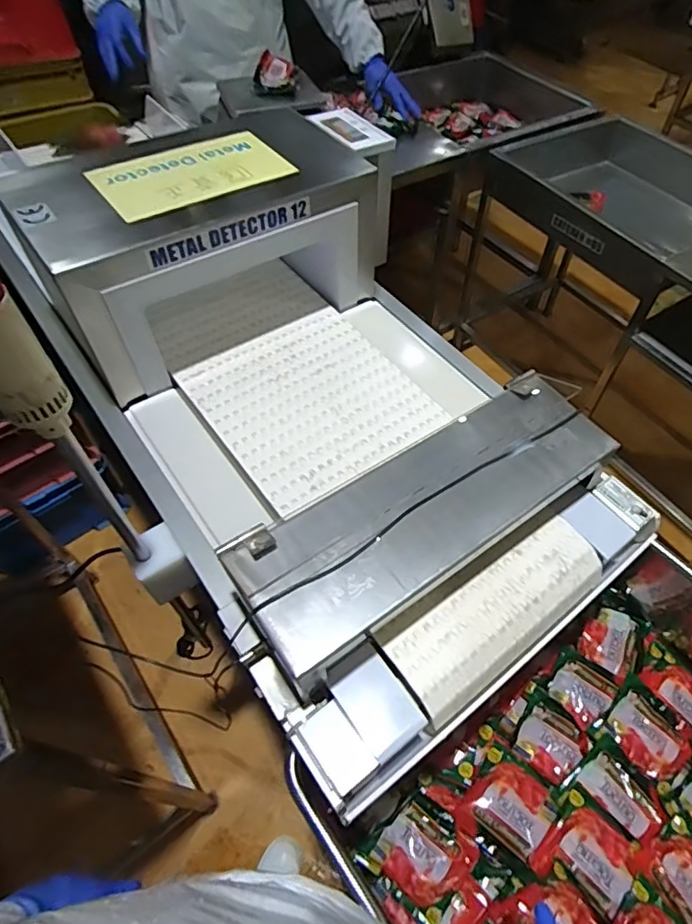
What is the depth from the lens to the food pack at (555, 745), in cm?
86.5
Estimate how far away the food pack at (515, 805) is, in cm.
81.6
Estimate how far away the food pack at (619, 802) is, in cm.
82.0
